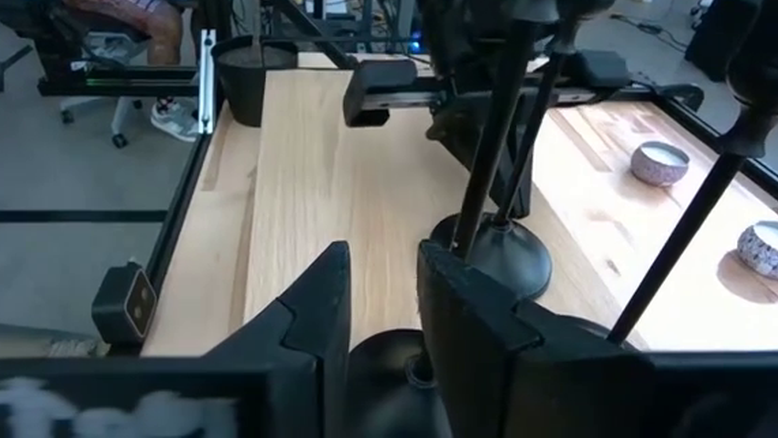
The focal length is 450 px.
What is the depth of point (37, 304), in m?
1.350
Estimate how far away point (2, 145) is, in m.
2.008
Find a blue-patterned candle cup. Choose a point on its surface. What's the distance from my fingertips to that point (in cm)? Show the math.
Where the fingertips would meet: pixel (393, 266), depth ≈ 10.9 cm
Blue-patterned candle cup: pixel (763, 242), depth ≈ 44.4 cm
Ahead = object depth − fingertip depth = 44.4 − 10.9 = 33.5 cm
Right of the fingertips ≈ 40.7 cm
Down from the fingertips ≈ 3.3 cm
Straight-line distance = √(ahead² + right² + down²) = √(33.5² + 40.7² + 3.3²) = 52.8 cm
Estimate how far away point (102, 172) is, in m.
1.876
